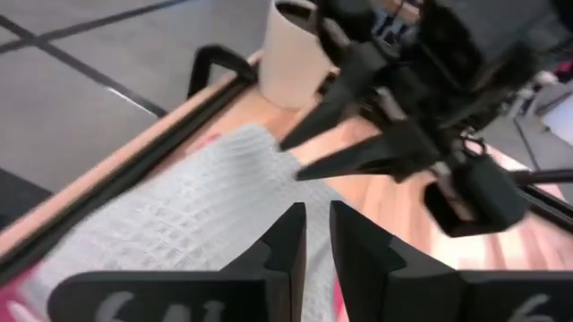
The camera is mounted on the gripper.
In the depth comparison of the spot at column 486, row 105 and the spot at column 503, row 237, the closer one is the spot at column 486, row 105.
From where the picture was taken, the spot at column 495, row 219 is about 0.15 m away.
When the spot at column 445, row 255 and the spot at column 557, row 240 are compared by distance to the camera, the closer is the spot at column 445, row 255.
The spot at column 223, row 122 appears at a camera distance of 0.42 m.
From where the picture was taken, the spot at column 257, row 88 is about 0.51 m away.
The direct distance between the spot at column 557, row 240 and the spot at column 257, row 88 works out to 0.62 m.
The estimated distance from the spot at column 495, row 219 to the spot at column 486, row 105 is 0.07 m.
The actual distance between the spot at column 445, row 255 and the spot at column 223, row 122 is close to 0.37 m.
